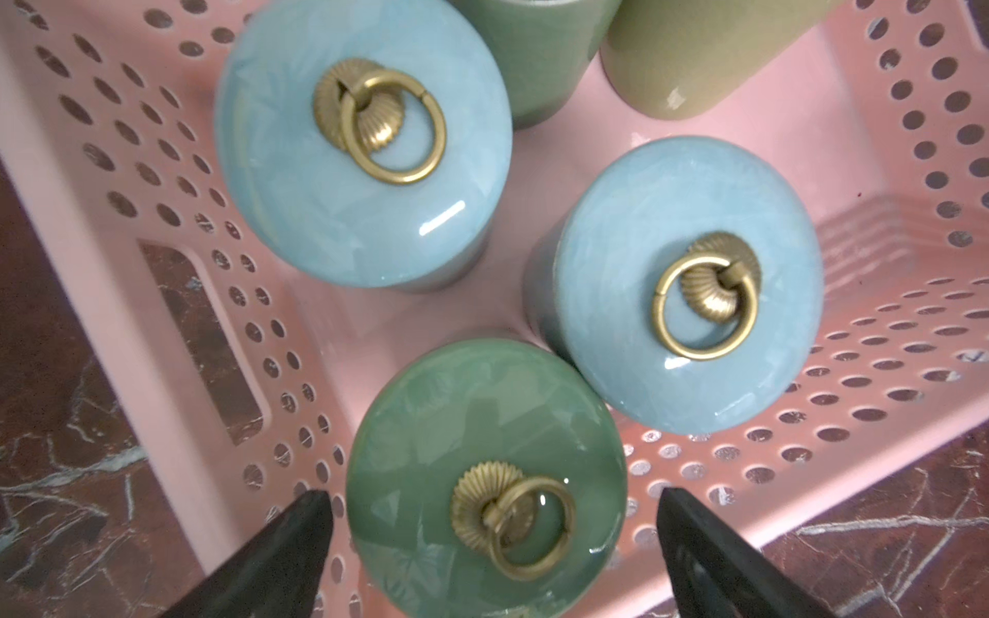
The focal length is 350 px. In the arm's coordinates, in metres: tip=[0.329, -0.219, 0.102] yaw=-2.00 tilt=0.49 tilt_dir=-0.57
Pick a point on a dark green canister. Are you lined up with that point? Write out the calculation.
Dark green canister: pixel (481, 427)
Where the gripper would land: (494, 503)
Offset right in the picture ~ -0.003 m
Offset up in the picture ~ 0.022 m
Picture right, in the arm's axes = (cos(yaw), sin(yaw)) = (cos(-2.00), sin(-2.00)) = (-0.416, -0.909)
Picture up, in the arm's axes = (-sin(yaw), cos(yaw)) = (0.909, -0.416)
Move = offset right * picture right + offset up * picture up = -0.003 * (-0.416, -0.909) + 0.022 * (0.909, -0.416) = (0.021, -0.006) m
New position = tip + move = (0.329, -0.219) + (0.021, -0.006) = (0.350, -0.225) m
Distance to move = sqrt(0.021**2 + (-0.006)**2) = 0.022 m
Lined up (within 0.02 m)? 0.022 >= 0.02, so no
